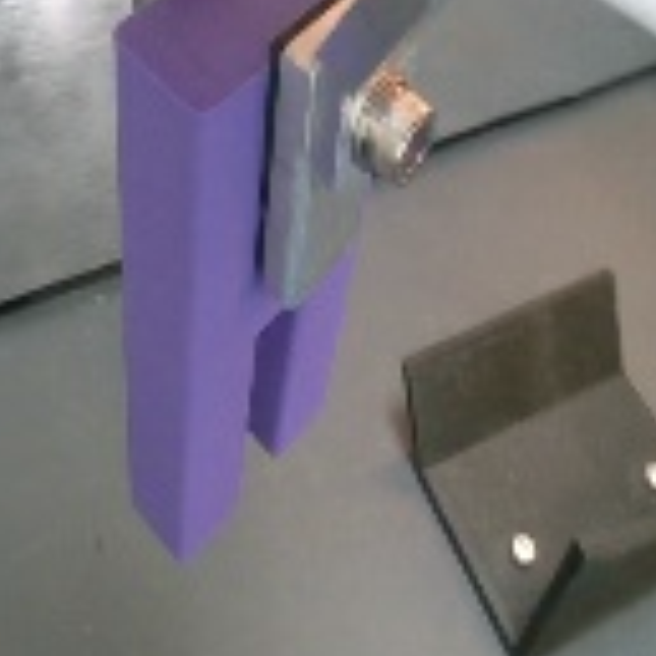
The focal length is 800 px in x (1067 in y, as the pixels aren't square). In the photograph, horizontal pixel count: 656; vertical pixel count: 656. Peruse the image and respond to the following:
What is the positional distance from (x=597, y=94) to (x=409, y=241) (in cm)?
17.4

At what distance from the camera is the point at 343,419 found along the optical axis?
39.7 centimetres

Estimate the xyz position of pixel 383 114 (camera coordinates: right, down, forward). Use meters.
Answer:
(0.008, -0.024, 0.124)

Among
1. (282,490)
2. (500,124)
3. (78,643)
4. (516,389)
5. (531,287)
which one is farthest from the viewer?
(500,124)

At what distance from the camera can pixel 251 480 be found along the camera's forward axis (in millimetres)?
372

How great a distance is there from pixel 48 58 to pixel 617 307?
0.320 m

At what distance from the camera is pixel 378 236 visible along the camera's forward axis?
0.465 metres

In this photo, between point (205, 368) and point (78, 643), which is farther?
point (78, 643)

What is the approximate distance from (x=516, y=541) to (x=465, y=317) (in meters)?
0.109

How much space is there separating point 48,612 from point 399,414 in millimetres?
182

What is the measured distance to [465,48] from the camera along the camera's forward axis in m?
0.501

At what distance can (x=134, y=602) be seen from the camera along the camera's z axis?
0.334 metres

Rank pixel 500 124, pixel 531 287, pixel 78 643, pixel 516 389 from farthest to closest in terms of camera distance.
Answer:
pixel 500 124, pixel 531 287, pixel 516 389, pixel 78 643

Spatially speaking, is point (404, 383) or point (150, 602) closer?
point (150, 602)

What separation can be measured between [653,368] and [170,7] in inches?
14.50

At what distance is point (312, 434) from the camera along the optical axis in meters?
0.391

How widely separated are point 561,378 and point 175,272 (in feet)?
0.992

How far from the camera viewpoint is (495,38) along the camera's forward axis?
0.510 metres

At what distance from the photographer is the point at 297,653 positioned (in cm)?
33.4

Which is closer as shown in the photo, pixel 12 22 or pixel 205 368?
pixel 205 368

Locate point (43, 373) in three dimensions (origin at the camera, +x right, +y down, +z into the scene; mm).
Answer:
(-143, 17, 386)

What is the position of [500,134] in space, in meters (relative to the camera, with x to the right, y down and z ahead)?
(0.106, -0.090, 0.523)

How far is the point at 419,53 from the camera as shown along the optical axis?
489 millimetres
